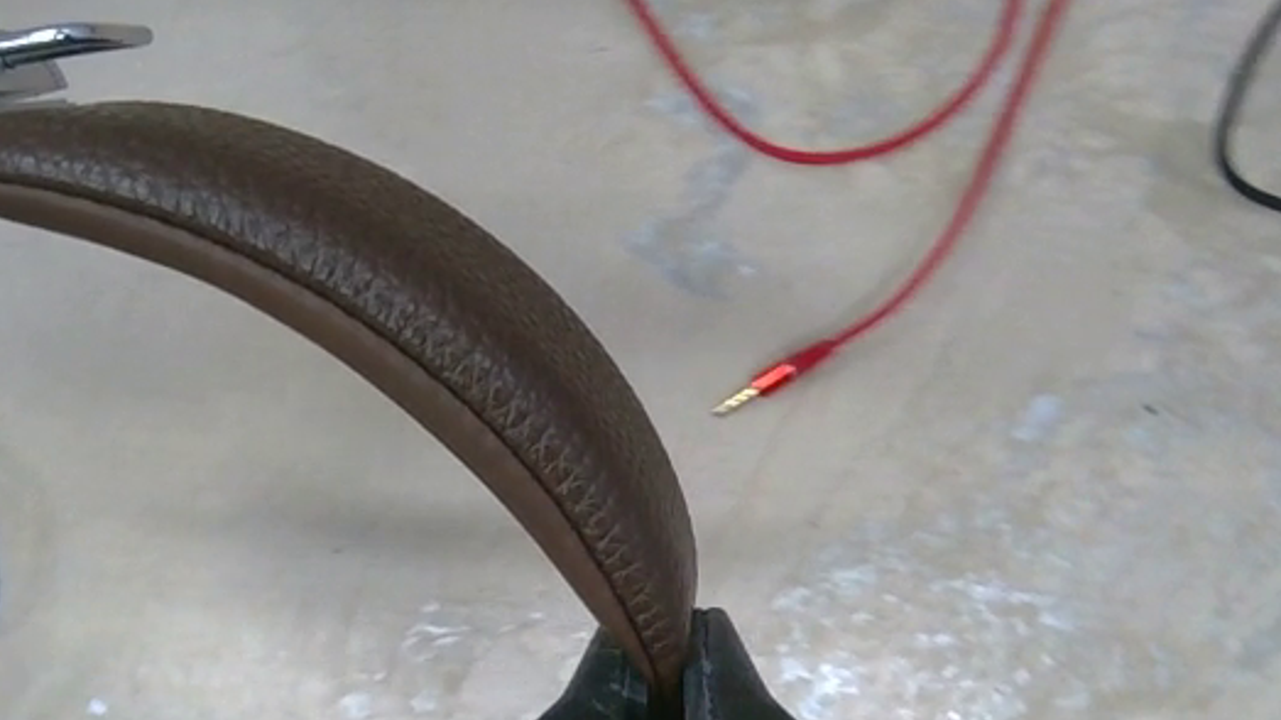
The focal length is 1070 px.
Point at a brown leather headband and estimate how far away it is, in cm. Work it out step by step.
Location: (194, 187)
Edge pixels: (54, 108), (691, 539)
Size in the image = sqrt((691 - 54)^2 + (539 - 108)^2) = 769 px
Physical size ≈ 7.8 cm
Depth = focal length * physical size / size in the image = 1070 * 7.8 / 769 = 10.9 cm
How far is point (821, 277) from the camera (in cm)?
30.2
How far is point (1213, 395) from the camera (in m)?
0.304
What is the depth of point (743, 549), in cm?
31.6
